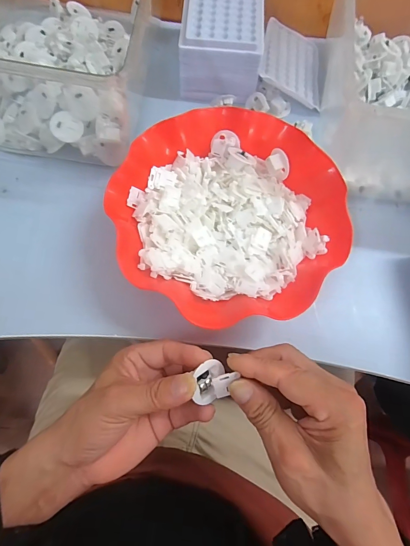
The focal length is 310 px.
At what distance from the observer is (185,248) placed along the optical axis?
0.305m

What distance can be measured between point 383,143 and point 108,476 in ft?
1.495

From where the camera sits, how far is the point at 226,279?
299 millimetres

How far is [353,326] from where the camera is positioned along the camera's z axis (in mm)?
335

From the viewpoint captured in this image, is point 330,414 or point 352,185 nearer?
point 330,414

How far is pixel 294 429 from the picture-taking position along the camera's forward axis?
0.683 ft

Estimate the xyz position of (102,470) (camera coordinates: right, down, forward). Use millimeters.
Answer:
(-78, 152, 241)

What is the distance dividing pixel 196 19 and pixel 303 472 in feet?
1.489

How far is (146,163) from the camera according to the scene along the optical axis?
1.063 feet

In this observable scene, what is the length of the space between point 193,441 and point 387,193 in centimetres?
38.9

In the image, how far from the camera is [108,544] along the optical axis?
281 millimetres

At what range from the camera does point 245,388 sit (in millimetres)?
222

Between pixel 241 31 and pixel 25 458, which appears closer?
pixel 25 458

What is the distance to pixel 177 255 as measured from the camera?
29.6cm

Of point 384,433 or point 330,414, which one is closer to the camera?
point 330,414

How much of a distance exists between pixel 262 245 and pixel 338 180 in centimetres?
10.2

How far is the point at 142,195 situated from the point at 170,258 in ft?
0.253

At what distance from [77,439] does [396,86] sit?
1.729ft

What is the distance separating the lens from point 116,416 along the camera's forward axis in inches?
8.66

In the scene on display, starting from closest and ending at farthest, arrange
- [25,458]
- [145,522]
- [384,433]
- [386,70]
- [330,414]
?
1. [330,414]
2. [25,458]
3. [145,522]
4. [386,70]
5. [384,433]

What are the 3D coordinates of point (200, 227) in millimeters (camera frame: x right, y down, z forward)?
(-4, -44, 307)

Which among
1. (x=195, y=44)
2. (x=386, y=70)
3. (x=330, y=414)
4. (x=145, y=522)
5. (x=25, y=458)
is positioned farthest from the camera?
(x=386, y=70)

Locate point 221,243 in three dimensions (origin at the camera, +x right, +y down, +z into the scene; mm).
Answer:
(16, -29, 314)
